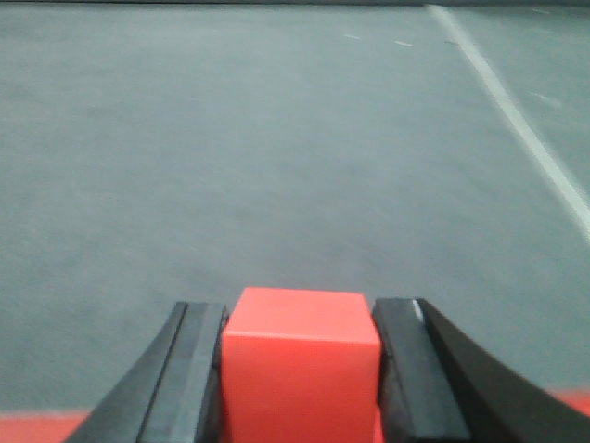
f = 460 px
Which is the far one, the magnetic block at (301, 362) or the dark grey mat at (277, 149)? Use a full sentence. Of the magnetic block at (301, 362) and the dark grey mat at (277, 149), the more distant from the viewpoint is the dark grey mat.
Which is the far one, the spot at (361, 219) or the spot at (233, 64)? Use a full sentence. Of the spot at (361, 219) and the spot at (233, 64), the more distant from the viewpoint is the spot at (233, 64).
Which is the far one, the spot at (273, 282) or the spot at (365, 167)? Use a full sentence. Of the spot at (273, 282) and the spot at (365, 167), the more distant from the viewpoint is the spot at (365, 167).
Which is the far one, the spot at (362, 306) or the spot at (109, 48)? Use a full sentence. Of the spot at (362, 306) and the spot at (109, 48), the more distant from the viewpoint is the spot at (109, 48).
